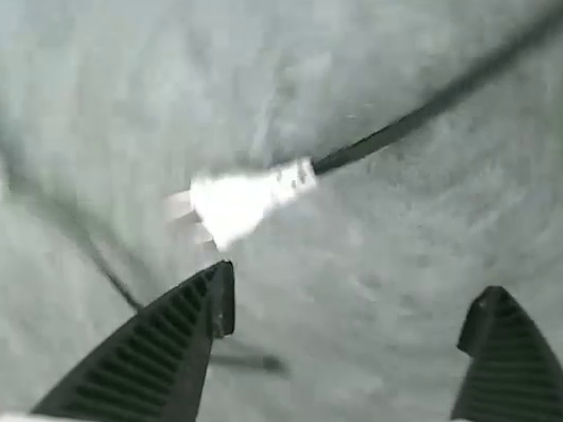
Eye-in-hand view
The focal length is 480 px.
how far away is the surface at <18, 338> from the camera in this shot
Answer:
18.4 cm.
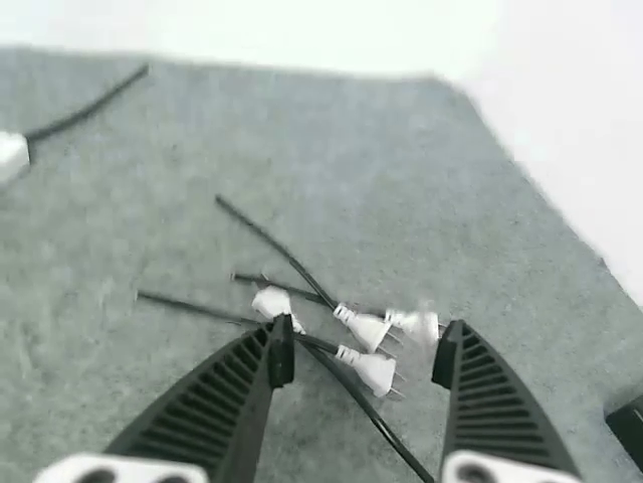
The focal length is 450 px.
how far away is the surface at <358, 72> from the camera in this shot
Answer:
54.3 cm.
